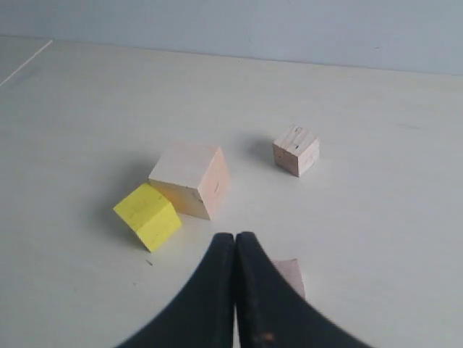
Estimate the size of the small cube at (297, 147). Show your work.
Real size ≈ 6.9 cm
Edges: (281, 167), (310, 132)
Size in the image = √((310 − 281)² + (167 − 132)²) = 45 px
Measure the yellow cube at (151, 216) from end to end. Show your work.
Real size ≈ 8.1 cm
Edges: (131, 193), (168, 236)
Size in the image = √((168 − 131)² + (236 − 193)²) = 57 px
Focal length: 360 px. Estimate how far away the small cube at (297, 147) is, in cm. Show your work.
Distance from the camera = focal length × real size ÷ size in the image = 360 × 6.9 ÷ 45 = 55.2 cm
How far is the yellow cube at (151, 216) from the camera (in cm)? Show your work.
Distance from the camera = focal length × real size ÷ size in the image = 360 × 8.1 ÷ 57 = 51.2 cm
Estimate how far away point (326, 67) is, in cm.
70.2
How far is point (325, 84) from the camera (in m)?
0.671
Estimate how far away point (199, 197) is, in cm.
47.9
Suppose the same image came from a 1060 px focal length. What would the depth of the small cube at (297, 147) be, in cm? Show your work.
Distance from the camera = focal length × real size ÷ size in the image = 1060 × 6.9 ÷ 45 = 162.5 cm
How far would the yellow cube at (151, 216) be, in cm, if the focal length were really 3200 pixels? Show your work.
Distance from the camera = focal length × real size ÷ size in the image = 3200 × 8.1 ÷ 57 = 454.7 cm
